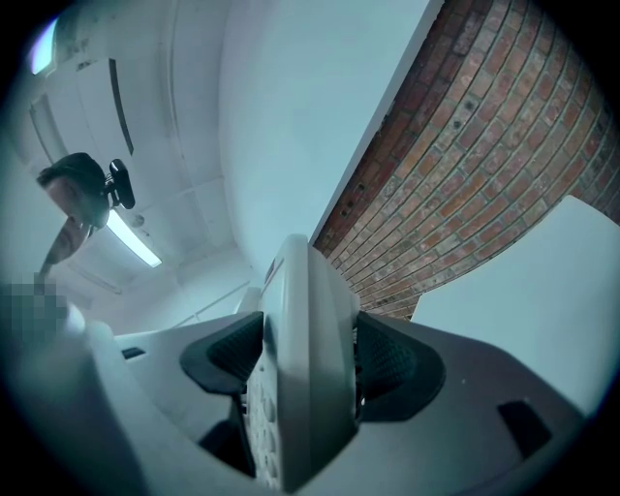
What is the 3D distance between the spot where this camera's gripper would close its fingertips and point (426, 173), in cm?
64.5

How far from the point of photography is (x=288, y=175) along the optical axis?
81.9 cm

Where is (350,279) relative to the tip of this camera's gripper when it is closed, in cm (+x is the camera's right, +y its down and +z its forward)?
(31.0, 21.8, 93.8)

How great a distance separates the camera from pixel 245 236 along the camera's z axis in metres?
2.128

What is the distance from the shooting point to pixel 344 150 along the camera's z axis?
0.508 metres

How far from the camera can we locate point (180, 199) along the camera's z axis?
1.553 meters

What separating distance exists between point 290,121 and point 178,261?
3.082 metres

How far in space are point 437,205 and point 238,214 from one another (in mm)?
2084

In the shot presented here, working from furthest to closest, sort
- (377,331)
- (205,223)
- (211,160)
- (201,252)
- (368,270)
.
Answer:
1. (201,252)
2. (205,223)
3. (211,160)
4. (368,270)
5. (377,331)

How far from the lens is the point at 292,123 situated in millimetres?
611

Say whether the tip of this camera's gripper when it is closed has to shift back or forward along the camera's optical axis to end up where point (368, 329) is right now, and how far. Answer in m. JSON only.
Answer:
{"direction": "back", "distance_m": 0.035}

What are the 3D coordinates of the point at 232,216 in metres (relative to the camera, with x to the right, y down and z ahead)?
(-1.226, -0.424, 2.189)

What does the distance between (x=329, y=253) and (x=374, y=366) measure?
1.038 metres

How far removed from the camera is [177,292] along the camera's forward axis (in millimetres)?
2130

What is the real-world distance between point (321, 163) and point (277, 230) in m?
0.744

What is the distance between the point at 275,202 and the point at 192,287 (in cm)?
257.8

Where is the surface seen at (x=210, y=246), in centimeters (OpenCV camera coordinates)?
(-197.3, 7.5, 262.1)

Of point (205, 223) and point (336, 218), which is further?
point (205, 223)

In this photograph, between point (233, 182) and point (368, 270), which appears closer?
point (368, 270)

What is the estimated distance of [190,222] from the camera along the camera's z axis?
1.923 meters

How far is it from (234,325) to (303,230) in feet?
2.942

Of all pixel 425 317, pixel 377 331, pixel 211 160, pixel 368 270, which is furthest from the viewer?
pixel 211 160

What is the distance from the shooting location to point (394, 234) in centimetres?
65.5

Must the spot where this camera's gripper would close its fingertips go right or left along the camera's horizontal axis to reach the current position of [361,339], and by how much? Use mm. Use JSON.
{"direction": "right", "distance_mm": 39}

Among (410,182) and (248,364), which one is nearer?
(248,364)

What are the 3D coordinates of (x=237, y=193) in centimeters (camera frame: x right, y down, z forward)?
(-83.9, -58.3, 158.0)

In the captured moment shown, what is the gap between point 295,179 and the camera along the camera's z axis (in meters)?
0.787
